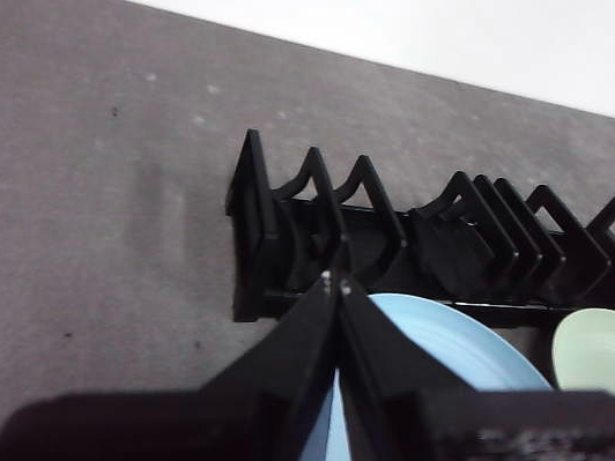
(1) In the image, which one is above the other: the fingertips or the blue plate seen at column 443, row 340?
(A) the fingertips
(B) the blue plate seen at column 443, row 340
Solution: A
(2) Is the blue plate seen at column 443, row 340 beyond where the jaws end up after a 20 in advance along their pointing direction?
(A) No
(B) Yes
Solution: A
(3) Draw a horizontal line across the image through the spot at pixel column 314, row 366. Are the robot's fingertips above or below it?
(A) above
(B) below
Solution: A
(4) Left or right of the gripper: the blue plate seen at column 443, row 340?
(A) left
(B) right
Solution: B
